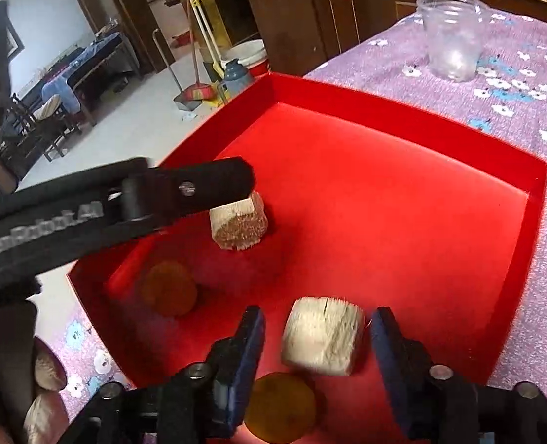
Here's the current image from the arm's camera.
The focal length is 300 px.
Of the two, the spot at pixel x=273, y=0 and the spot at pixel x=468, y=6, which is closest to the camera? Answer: spot at pixel x=468, y=6
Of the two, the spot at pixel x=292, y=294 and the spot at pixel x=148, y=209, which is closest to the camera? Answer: spot at pixel x=148, y=209
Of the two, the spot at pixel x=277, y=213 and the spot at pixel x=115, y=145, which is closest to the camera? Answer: spot at pixel x=277, y=213
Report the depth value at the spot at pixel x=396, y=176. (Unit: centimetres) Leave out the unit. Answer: 18.8
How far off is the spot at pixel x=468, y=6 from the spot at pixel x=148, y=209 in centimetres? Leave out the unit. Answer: 33.1
